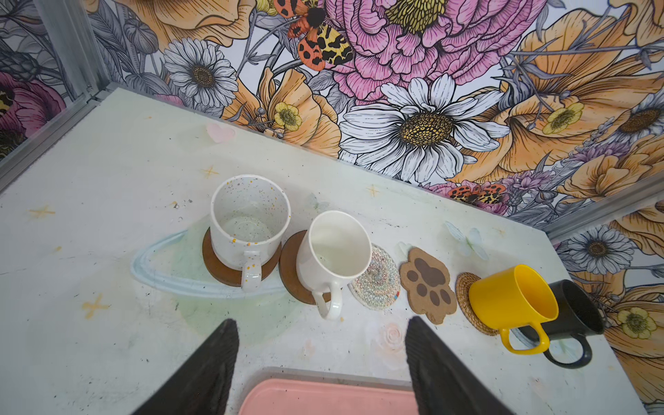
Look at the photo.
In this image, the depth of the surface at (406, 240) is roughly 47.3 centimeters.
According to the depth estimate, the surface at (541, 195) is 61.9 centimeters from the camera.
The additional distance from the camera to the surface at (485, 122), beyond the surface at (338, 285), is 20.8 centimeters.
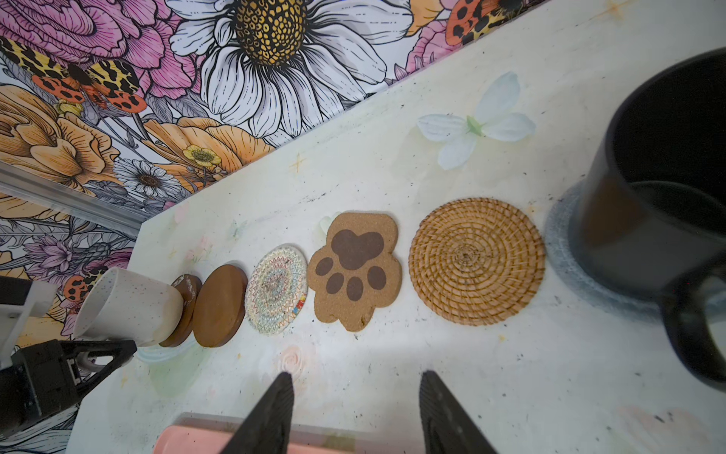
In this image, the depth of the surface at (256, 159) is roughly 50.6 centimeters.
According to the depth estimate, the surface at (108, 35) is 31.4 centimeters from the camera.
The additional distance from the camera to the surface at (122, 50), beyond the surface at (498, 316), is 13.3 centimeters.
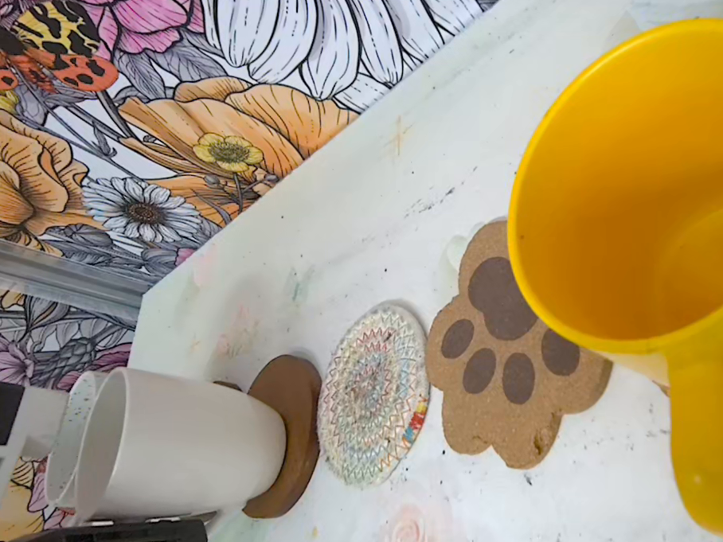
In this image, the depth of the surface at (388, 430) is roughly 31.8 centimeters.
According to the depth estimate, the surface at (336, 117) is 53.2 centimeters from the camera.
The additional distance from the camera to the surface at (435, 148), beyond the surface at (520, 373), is 12.6 centimeters.
